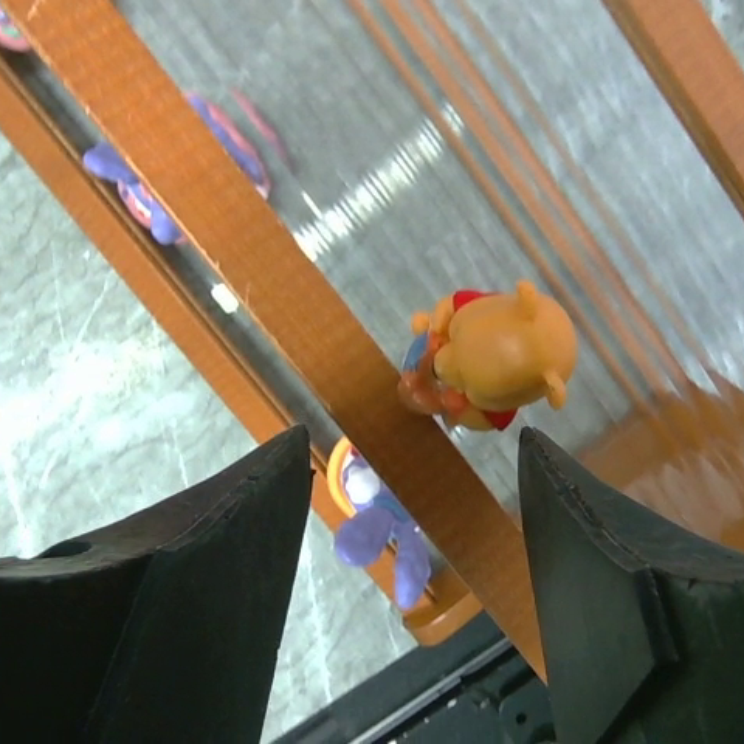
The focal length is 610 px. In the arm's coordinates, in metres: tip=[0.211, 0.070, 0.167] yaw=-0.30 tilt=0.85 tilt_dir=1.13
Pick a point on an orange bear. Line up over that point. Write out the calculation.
Orange bear: at (498, 354)
Spot straight below the gripper: (412, 443)
Gap right in the image ≈ 0.011 m
Gap up in the image ≈ 0.023 m
Image right, in the arm's axes = (cos(yaw), sin(yaw)) = (cos(-0.30), sin(-0.30)) = (0.955, -0.296)
Image up, in the arm's axes = (-sin(yaw), cos(yaw)) = (0.296, 0.955)
Move = gap right · image right + gap up · image up = 0.011 · (0.955, -0.296) + 0.023 · (0.296, 0.955) = (0.017, 0.019) m
Target = tip + move = (0.211, 0.070) + (0.017, 0.019) = (0.228, 0.089) m
Length of the move = √(0.017² + 0.019²) = 0.025 m
Lined up to begin with (within 0.02 m)? 0.025 ≥ 0.02, so no
